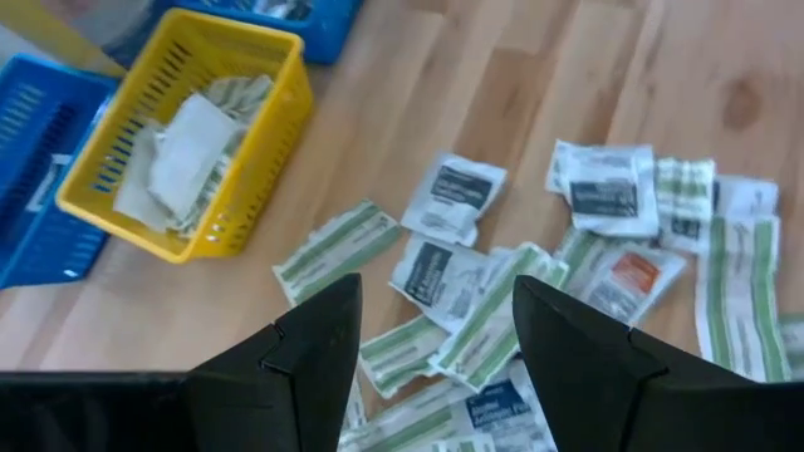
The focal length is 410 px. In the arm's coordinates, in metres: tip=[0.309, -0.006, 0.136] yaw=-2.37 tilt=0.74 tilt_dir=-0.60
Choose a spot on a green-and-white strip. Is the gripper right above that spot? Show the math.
Green-and-white strip: pixel (361, 232)
Where the gripper would land: (463, 345)
Gap right in the picture ≈ -0.062 m
Gap up in the picture ≈ 0.071 m
Picture right, in the arm's axes = (cos(yaw), sin(yaw)) = (cos(-2.37), sin(-2.37)) = (-0.717, -0.697)
Picture up, in the arm's axes = (-sin(yaw), cos(yaw)) = (0.697, -0.717)
Move = gap right × picture right + gap up × picture up = -0.062 × (-0.717, -0.697) + 0.071 × (0.697, -0.717) = (0.094, -0.008) m
Goal = tip + move = (0.309, -0.006) + (0.094, -0.008) = (0.403, -0.014) m
Length of the move = √(0.094² + (-0.008)²) = 0.094 m
Lined up (within 0.02 m)? 0.094 ≥ 0.02, so no
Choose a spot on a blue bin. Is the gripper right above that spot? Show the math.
Blue bin: pixel (54, 96)
Where the gripper would land: (463, 345)
Gap right in the picture ≈ -0.315 m
Gap up in the picture ≈ 0.196 m
Picture right, in the arm's axes = (cos(yaw), sin(yaw)) = (cos(-2.37), sin(-2.37)) = (-0.717, -0.697)
Picture up, in the arm's axes = (-sin(yaw), cos(yaw)) = (0.697, -0.717)
Move = gap right × picture right + gap up × picture up = -0.315 × (-0.717, -0.697) + 0.196 × (0.697, -0.717) = (0.362, 0.079) m
Goal = tip + move = (0.309, -0.006) + (0.362, 0.079) = (0.671, 0.073) m
Length of the move = √(0.362² + 0.079²) = 0.371 m
Lined up (within 0.02 m)? 0.371 ≥ 0.02, so no
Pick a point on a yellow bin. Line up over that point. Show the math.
Yellow bin: pixel (205, 48)
Where the gripper would land: (463, 345)
Gap right in the picture ≈ -0.176 m
Gap up in the picture ≈ 0.210 m
Picture right, in the arm's axes = (cos(yaw), sin(yaw)) = (cos(-2.37), sin(-2.37)) = (-0.717, -0.697)
Picture up, in the arm's axes = (-sin(yaw), cos(yaw)) = (0.697, -0.717)
Move = gap right × picture right + gap up × picture up = -0.176 × (-0.717, -0.697) + 0.210 × (0.697, -0.717) = (0.273, -0.028) m
Goal = tip + move = (0.309, -0.006) + (0.273, -0.028) = (0.582, -0.034) m
Length of the move = √(0.273² + (-0.028)²) = 0.274 m
Already lined up (within 0.02 m)? 0.274 ≥ 0.02, so no
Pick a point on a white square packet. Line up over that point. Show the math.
White square packet: pixel (459, 188)
Where the gripper would land: (463, 345)
Gap right in the picture ≈ 0.002 m
Gap up in the picture ≈ 0.095 m
Picture right, in the arm's axes = (cos(yaw), sin(yaw)) = (cos(-2.37), sin(-2.37)) = (-0.717, -0.697)
Picture up, in the arm's axes = (-sin(yaw), cos(yaw)) = (0.697, -0.717)
Move = gap right × picture right + gap up × picture up = 0.002 × (-0.717, -0.697) + 0.095 × (0.697, -0.717) = (0.065, -0.070) m
Goal = tip + move = (0.309, -0.006) + (0.065, -0.070) = (0.374, -0.076) m
Length of the move = √(0.065² + (-0.070)²) = 0.096 m
Already lined up (within 0.02 m)? 0.096 ≥ 0.02, so no
